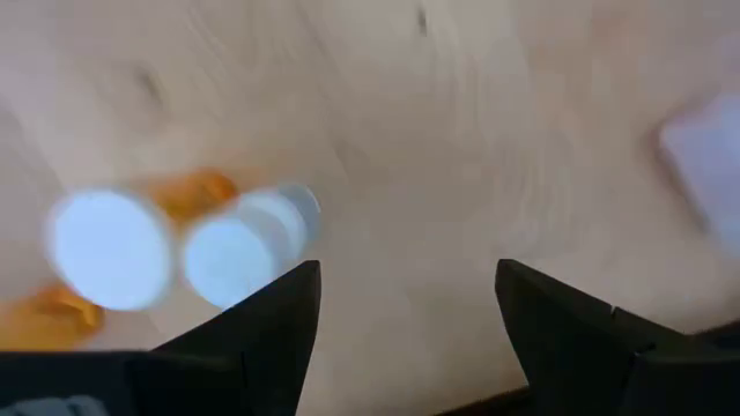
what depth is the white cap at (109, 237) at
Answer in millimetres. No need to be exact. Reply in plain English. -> 124 mm from the camera.
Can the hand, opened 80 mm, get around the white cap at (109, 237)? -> yep
